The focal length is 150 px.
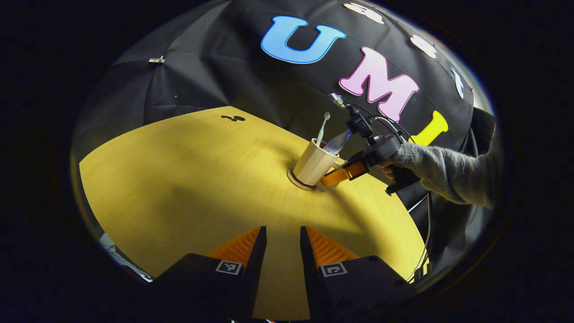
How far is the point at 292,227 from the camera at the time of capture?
22.9cm

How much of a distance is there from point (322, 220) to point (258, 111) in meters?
0.597

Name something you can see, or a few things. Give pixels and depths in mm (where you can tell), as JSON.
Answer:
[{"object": "grey knit sleeve", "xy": [444, 166]}, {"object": "cream cup", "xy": [313, 162], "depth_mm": 314}, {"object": "round coaster", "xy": [293, 178], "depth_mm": 352}, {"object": "yellow wooden tabletop", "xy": [188, 179], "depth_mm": 206}]

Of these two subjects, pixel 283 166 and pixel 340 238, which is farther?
pixel 283 166

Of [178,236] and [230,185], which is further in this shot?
[230,185]

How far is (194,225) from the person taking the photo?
0.150m

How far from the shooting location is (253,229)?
0.130 m

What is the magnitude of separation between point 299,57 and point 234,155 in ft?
1.651

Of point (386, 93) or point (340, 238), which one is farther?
point (386, 93)

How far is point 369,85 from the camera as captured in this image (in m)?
0.445

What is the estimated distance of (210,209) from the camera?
0.187m

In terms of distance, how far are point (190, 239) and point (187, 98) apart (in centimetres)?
67.9

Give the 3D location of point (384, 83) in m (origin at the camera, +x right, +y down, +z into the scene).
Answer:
(0.425, -0.406, 0.419)

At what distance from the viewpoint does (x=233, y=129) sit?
442 millimetres

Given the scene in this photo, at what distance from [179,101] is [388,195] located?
1175 mm

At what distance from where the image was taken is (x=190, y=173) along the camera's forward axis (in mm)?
219

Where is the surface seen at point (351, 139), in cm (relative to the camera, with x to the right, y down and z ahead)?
(31.0, -14.0, 62.7)

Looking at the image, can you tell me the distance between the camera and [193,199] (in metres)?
0.183
